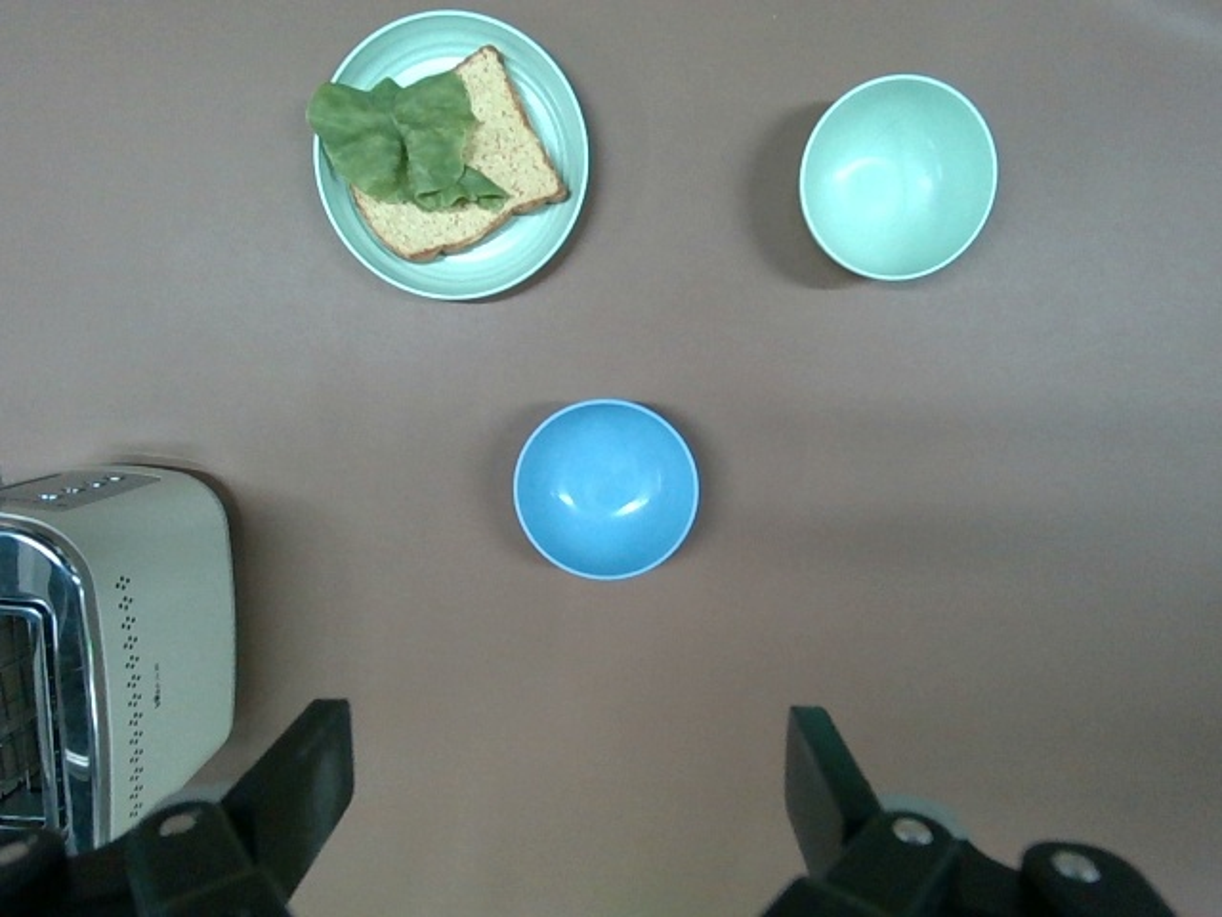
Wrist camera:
[INFO] the cream toaster at (117,554) distance to camera: 461 mm.
[INFO] true width of the bowl at (604,476): 139 mm.
